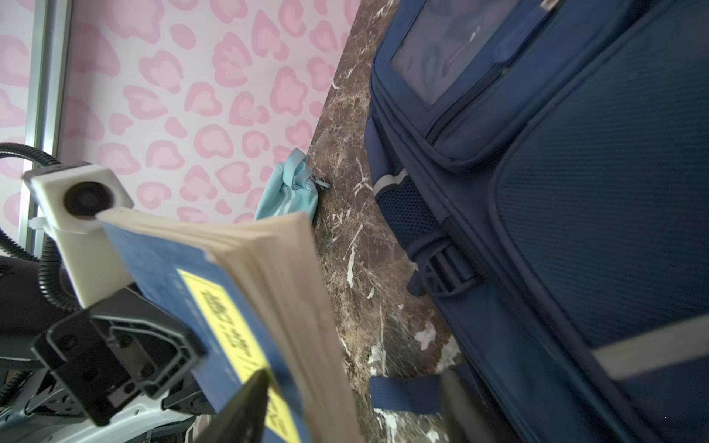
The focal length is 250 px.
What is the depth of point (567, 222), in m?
0.111
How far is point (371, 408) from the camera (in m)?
0.249
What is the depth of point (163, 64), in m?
0.438
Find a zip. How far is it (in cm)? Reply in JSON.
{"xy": [510, 48], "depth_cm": 15.2}
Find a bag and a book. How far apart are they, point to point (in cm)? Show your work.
Bag: pixel (289, 196), depth ≈ 43.2 cm
Book: pixel (185, 268), depth ≈ 8.8 cm
Difference across the image ≈ 7.6 cm
Depth difference = 43.2 - 8.8 = 34.4 cm
Straight-line distance = √(difference across the image² + depth difference²) = √(7.6² + 34.4²) = 35.2 cm
